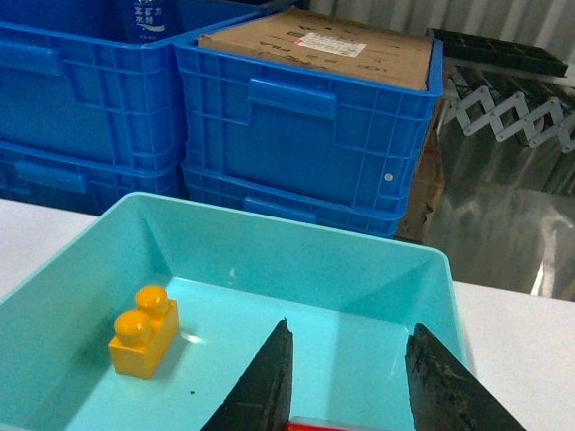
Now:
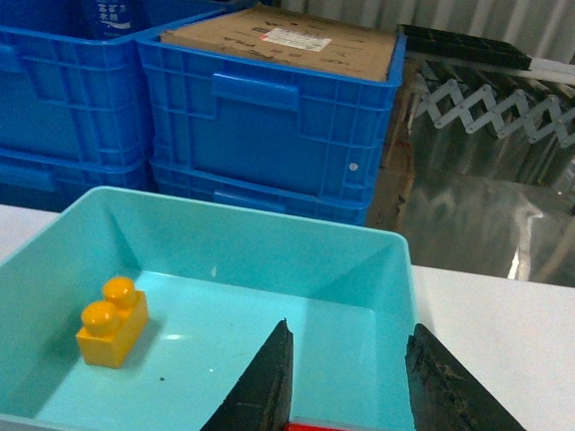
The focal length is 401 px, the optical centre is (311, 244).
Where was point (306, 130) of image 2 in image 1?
[342, 138]
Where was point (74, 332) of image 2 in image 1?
[106, 341]
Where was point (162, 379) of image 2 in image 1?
[192, 393]
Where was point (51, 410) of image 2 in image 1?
[78, 423]
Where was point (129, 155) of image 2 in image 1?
[161, 158]
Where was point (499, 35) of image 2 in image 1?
[531, 40]
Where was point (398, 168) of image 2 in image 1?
[427, 175]
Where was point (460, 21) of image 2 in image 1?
[492, 25]
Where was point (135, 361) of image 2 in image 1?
[165, 372]
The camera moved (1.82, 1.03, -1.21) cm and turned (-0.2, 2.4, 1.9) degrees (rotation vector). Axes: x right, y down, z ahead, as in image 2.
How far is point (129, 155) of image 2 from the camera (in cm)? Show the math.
Match in image 1: (161, 158)
Lens distortion: small
With the camera's turn undone = (161, 158) rotated by (0.2, -2.4, -1.9) degrees = (139, 160)
Disparity in x = 139 - 129 = 10 px
Pixels from centre = 139 - 311 = -172 px
Depth = (focal length * move right - pixels from centre * move ahead) / disparity = (401 * 1.82 - (-172) * (-1.21)) / 10 = (729.82 - 208.12) / 10 = 521.7 / 10 = 52.2 cm
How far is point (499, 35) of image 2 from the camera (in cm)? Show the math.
Match in image 1: (531, 40)
Lens distortion: small
With the camera's turn undone = (531, 40) rotated by (0.2, -2.4, -1.9) degrees = (503, 36)
Disparity in x = 503 - 499 = 4 px, too small to triangulate
Depth ≈ 172.6 cm
